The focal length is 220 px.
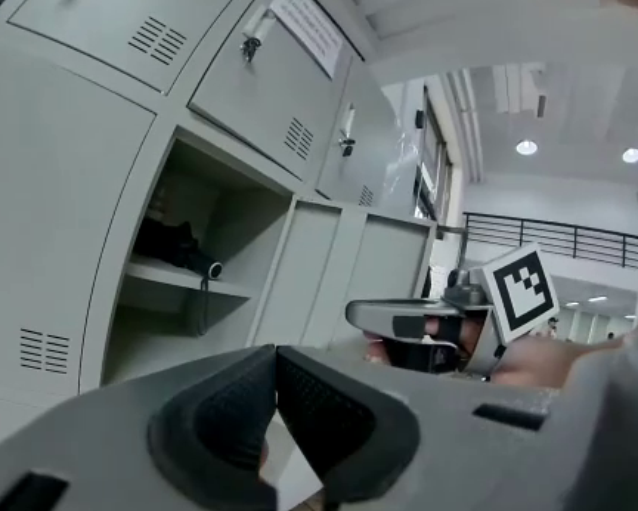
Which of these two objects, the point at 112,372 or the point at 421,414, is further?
the point at 112,372

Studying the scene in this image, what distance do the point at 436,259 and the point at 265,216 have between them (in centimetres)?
445.0

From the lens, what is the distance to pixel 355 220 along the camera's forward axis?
1.265 feet

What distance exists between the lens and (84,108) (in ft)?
0.446

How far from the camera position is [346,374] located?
0.083 metres

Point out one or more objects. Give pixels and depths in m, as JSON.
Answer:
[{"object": "umbrella", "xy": [173, 253], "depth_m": 0.372}]

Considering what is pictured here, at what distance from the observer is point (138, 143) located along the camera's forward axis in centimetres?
19.8

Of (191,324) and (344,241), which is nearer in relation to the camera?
(344,241)

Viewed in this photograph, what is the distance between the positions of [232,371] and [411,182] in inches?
46.41

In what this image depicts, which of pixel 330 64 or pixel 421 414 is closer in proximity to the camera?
pixel 421 414

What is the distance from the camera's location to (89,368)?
0.188 m

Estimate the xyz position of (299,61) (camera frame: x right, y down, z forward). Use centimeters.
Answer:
(-2.2, -38.6, 35.5)

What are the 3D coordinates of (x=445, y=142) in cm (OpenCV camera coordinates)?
(303.7, -253.7, 469.8)

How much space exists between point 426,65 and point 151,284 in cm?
189.6

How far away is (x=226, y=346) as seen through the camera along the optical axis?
18.69 inches

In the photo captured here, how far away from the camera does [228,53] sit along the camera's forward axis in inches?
9.67

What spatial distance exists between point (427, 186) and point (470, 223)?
3298mm

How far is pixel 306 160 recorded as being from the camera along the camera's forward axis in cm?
42.5
